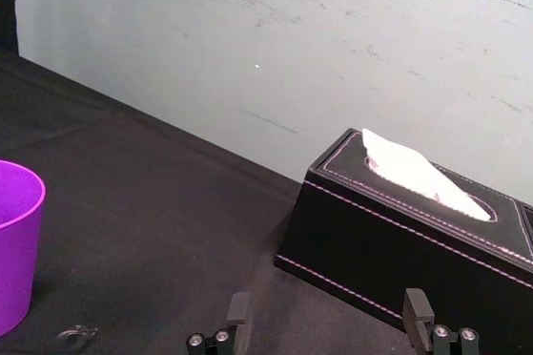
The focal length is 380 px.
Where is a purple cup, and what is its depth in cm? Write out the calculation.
Location: (19, 188)
Edge pixels: (20, 166), (20, 321)
Size in pixels = 321 - 166 = 155 px
Real size ≈ 8.6 cm
Depth = focal length * real size / size in pixels = 380 * 8.6 / 155 = 21.1 cm
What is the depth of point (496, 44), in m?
0.540
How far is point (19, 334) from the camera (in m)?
0.204
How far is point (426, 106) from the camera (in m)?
0.606
